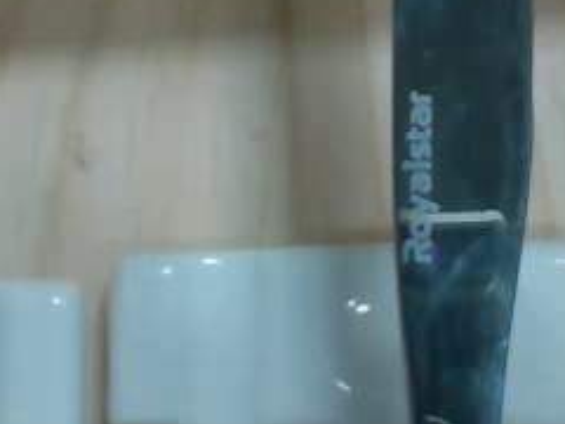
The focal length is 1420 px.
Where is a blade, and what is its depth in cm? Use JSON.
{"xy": [457, 107], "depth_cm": 17.9}
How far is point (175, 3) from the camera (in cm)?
27.2
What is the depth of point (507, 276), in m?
0.180
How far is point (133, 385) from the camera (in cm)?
25.0
